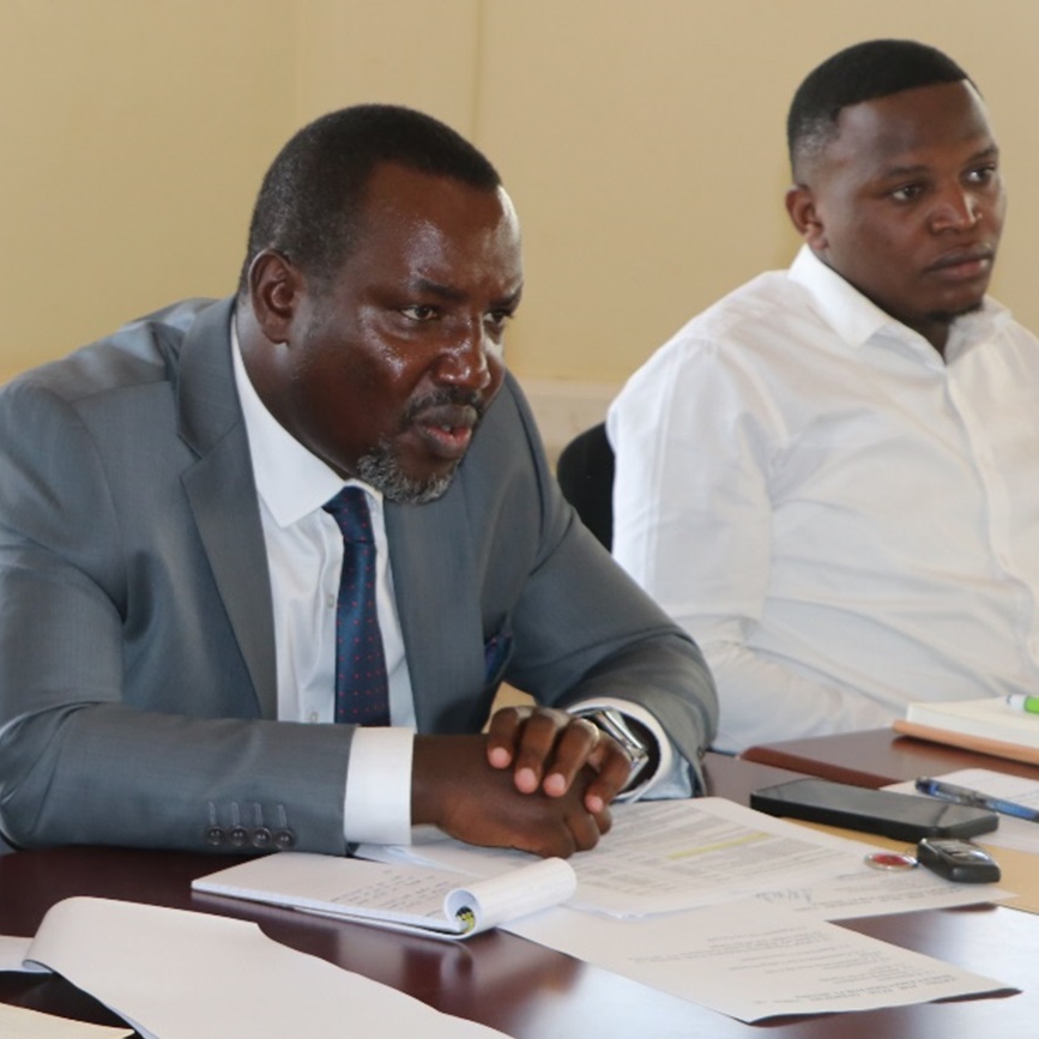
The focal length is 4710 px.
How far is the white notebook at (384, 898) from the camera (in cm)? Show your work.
Opposite edges: (192, 888), (572, 895)
Real span across the line of sight ≈ 21.8 cm
Span in the image = sqrt((572 - 192)^2 + (895 - 888)^2) = 380 px
Depth = focal length * real span / span in the image = 4710 * 21.8 / 380 = 270.2 cm
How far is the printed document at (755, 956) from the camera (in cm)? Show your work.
Opposite edges: (503, 928), (1009, 987)
Real span across the line of sight ≈ 28.4 cm
Span in the image = sqrt((1009 - 503)^2 + (987 - 928)^2) = 509 px
Depth = focal length * real span / span in the image = 4710 * 28.4 / 509 = 262.8 cm
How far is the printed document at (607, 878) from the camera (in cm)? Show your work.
Opposite edges: (358, 855), (864, 848)
Real span across the line of sight ≈ 30.0 cm
Span in the image = sqrt((864 - 358)^2 + (855 - 848)^2) = 506 px
Depth = focal length * real span / span in the image = 4710 * 30.0 / 506 = 279.2 cm
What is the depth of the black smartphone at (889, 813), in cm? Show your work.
Opposite edges: (753, 791), (993, 831)
Real span across the line of sight ≈ 14.8 cm
Span in the image = sqrt((993 - 753)^2 + (831 - 791)^2) = 243 px
Depth = focal length * real span / span in the image = 4710 * 14.8 / 243 = 286.9 cm
